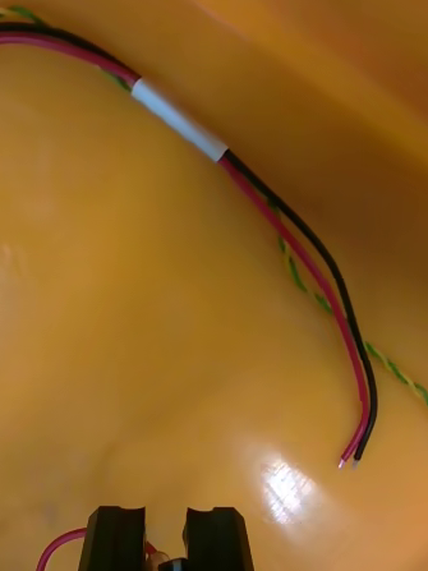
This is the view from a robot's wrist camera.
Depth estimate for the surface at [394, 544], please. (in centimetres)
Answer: approximately 16.7 cm
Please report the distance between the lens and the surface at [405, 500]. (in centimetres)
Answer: approximately 16.1 cm
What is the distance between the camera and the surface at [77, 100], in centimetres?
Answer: approximately 10.7 cm
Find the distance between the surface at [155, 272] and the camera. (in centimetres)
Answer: approximately 12.3 cm
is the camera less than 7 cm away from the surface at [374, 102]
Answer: no
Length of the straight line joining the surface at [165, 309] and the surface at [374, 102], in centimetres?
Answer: approximately 6.9 cm
